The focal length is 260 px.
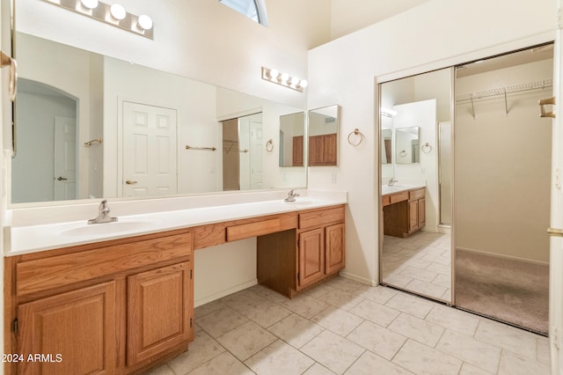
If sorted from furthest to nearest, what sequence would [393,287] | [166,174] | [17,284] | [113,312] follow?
[393,287] → [166,174] → [113,312] → [17,284]

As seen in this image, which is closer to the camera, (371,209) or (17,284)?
(17,284)

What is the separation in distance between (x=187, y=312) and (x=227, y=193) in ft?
3.51

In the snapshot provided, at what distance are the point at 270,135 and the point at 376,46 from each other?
1.32 meters

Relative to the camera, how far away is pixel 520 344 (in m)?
1.67

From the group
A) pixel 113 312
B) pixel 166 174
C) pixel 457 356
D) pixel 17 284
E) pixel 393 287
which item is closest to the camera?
pixel 17 284

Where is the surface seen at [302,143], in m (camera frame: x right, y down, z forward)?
(0.24, -0.51, 3.06)

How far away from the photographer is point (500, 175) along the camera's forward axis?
2.31 meters

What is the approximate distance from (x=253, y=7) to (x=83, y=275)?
287cm

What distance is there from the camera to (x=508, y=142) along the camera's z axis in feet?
7.45

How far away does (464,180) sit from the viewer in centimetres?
229

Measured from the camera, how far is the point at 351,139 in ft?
8.82

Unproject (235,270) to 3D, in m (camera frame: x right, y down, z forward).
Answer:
(-0.43, 0.78, 2.44)

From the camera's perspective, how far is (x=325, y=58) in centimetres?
288

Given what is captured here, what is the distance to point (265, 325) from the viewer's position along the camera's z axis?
75.0 inches

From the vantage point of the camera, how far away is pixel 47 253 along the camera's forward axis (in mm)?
1082

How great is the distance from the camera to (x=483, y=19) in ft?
6.23

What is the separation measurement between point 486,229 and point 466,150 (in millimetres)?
792

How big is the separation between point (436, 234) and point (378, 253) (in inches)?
21.3

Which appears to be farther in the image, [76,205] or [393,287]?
[393,287]

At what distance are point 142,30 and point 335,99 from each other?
1.86 metres

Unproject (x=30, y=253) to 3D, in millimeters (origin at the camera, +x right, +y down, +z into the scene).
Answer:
(-1013, 268, 1046)

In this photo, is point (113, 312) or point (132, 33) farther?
point (132, 33)
